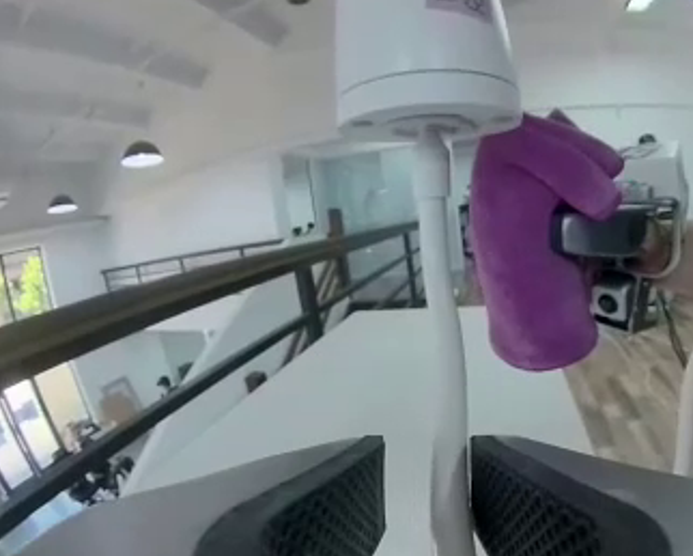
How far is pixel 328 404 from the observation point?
0.622 m

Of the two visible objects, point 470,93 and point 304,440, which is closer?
point 470,93

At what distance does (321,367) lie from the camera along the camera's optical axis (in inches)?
31.33

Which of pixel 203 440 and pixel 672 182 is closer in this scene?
pixel 672 182

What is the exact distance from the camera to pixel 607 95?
2787 mm

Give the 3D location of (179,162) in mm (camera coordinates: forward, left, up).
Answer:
(5779, 3126, 2072)

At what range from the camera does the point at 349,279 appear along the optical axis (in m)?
5.005

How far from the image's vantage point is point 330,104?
4426 millimetres

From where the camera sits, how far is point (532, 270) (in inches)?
5.55

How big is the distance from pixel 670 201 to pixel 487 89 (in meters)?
0.183

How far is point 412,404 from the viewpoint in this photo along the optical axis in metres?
0.558

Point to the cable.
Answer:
[448, 378]

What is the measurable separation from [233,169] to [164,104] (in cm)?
194.8

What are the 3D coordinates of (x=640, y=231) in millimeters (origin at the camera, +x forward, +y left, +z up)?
(151, -183, 31)

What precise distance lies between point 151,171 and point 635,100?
8.067 m

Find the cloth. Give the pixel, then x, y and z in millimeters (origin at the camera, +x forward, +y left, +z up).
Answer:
(536, 235), at (133, -88, 20)

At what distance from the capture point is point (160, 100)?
517.0 centimetres

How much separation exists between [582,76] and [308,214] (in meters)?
5.190

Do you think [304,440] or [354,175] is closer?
[304,440]
